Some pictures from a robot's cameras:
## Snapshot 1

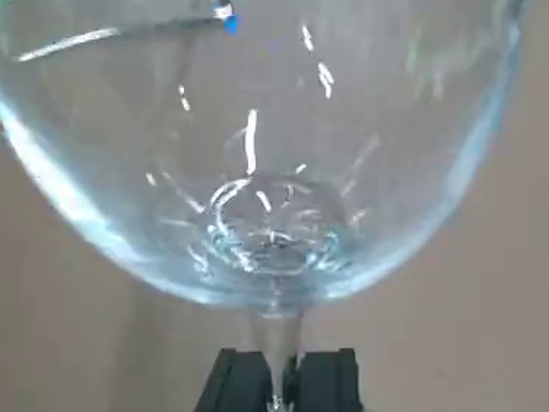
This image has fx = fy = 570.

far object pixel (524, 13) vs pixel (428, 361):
Pixel (524, 13)
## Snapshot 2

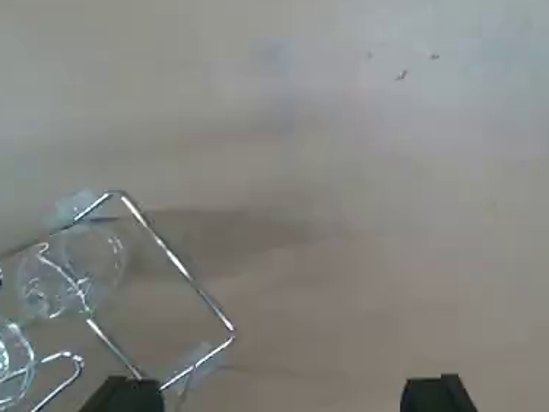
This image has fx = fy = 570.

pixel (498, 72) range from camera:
52.3 centimetres
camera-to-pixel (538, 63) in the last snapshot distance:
51.8 centimetres
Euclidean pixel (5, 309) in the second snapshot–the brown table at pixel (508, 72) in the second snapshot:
56.4 centimetres
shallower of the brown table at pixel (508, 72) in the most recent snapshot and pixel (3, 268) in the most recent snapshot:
The brown table at pixel (508, 72) in the most recent snapshot
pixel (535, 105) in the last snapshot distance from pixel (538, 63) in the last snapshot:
4.0 centimetres
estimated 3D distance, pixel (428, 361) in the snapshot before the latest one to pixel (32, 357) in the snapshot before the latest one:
18.6 centimetres
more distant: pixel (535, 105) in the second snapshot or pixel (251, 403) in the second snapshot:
Pixel (251, 403) in the second snapshot
